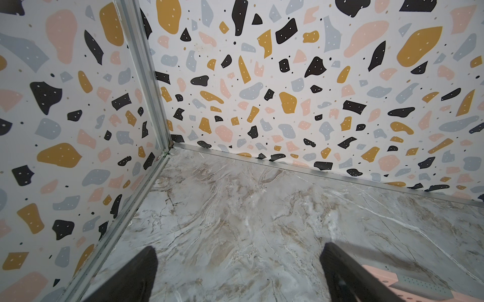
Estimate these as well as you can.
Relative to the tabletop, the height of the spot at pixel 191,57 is 10 inches.
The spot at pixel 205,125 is 3 inches above the tabletop.
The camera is 15 inches above the tabletop.
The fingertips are 11 inches off the tabletop.
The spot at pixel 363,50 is 12 inches above the tabletop.
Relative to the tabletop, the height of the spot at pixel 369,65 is 11 inches.
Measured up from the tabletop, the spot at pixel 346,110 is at 7 inches.
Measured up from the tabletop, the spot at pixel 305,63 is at 11 inches.
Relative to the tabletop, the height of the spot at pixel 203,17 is 13 inches.
